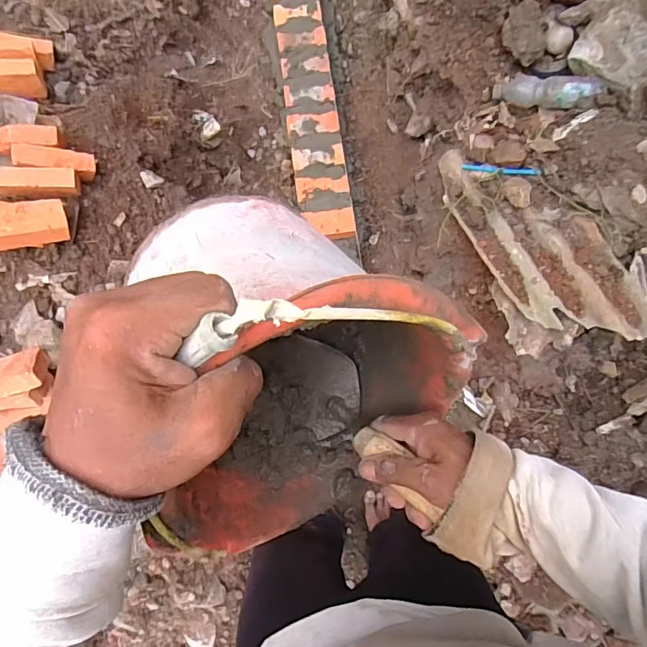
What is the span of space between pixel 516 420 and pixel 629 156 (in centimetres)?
60.5

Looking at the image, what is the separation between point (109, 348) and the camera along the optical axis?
177mm

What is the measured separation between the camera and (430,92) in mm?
1275

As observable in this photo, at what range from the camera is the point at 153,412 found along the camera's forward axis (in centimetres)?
19.0

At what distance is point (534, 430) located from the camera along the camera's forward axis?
1.11 meters

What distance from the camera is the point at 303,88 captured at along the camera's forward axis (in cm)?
145.7

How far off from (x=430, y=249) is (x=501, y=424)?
0.46 metres

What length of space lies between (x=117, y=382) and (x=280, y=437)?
302 millimetres

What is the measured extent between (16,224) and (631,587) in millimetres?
1098

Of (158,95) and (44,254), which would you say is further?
(158,95)

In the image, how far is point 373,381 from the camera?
1.576ft

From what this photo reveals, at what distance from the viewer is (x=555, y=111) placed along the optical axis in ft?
3.52

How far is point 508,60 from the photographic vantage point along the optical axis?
1.11 meters

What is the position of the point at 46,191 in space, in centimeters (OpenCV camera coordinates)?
(-58.4, -27.7, 102.1)

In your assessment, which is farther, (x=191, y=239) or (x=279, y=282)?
(x=191, y=239)

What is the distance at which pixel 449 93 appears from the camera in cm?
121.3

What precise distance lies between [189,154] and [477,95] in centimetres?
72.5

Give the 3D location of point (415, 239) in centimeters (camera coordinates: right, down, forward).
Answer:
(25.1, -22.9, 131.9)

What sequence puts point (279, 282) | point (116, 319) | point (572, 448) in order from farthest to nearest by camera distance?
point (572, 448)
point (279, 282)
point (116, 319)

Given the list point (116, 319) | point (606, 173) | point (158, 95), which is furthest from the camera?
point (158, 95)

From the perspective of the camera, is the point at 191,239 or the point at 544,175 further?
the point at 544,175

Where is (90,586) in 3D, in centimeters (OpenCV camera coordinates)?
(-9.8, 11.1, 20.4)

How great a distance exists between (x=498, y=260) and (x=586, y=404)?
372 millimetres
